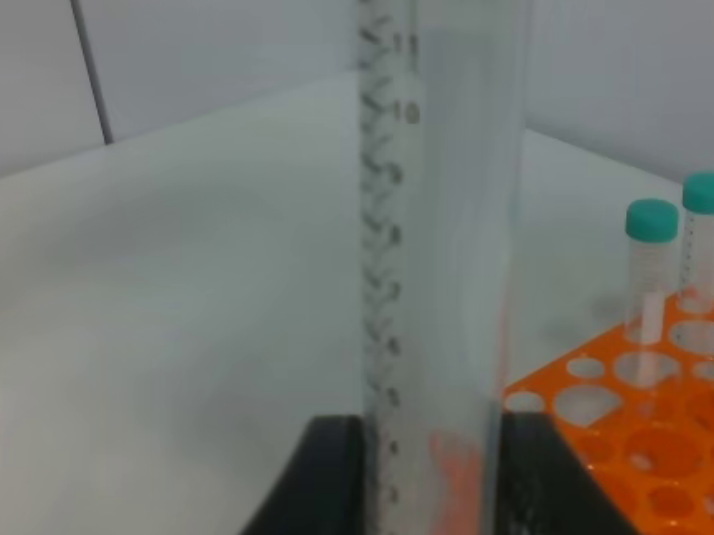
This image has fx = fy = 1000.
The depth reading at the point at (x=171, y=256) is 61.3cm.
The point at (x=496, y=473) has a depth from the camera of 10.6cm.
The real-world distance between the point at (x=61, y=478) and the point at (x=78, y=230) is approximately 23.4cm.
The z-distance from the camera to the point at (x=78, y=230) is 64.9cm.
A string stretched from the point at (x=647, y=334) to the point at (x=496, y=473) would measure 34.2cm.
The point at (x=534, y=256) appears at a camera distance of 59.3cm.
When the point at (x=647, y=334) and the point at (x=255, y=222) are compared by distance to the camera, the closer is the point at (x=647, y=334).
